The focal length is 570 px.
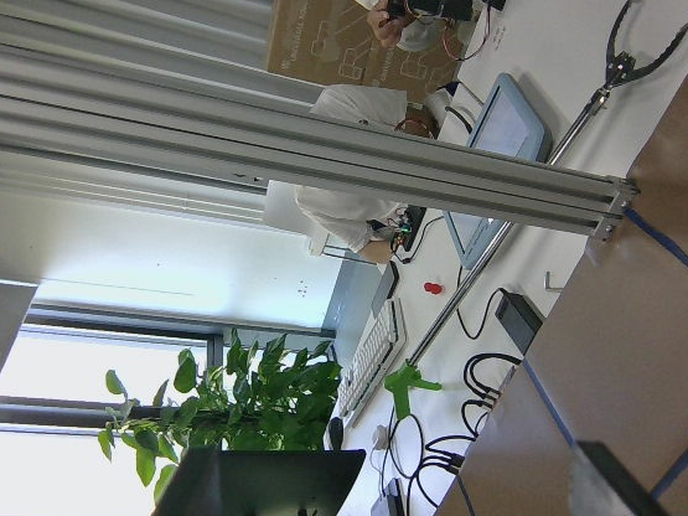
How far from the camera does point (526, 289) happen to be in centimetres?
90.0

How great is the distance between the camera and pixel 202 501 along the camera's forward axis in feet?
0.427

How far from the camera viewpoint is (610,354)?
24.49 inches

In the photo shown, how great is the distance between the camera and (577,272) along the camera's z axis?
683mm

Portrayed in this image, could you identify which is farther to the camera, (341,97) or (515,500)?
(341,97)

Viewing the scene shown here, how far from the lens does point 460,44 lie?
1260mm

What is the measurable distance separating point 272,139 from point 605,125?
0.489m

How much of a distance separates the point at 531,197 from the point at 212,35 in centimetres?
293.8

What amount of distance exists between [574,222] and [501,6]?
61.6 cm

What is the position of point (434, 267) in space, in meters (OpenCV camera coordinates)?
(0.196, 0.020, 1.238)

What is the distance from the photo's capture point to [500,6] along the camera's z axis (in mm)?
1063

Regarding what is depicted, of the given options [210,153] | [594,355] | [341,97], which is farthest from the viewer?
[341,97]

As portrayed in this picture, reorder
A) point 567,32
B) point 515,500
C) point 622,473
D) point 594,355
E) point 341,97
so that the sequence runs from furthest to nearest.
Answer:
point 341,97 > point 567,32 > point 515,500 > point 594,355 > point 622,473

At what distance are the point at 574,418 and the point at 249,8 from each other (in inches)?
115.84

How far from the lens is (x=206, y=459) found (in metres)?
0.137

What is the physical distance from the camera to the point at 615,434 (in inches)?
23.88

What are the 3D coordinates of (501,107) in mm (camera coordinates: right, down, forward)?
(268, -256, 965)

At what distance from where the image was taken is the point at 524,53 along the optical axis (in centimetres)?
96.3

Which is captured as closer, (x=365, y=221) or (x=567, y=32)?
(x=567, y=32)

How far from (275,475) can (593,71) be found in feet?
2.804

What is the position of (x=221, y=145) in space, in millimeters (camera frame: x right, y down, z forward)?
(-106, -97, 497)

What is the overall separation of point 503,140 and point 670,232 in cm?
43.5
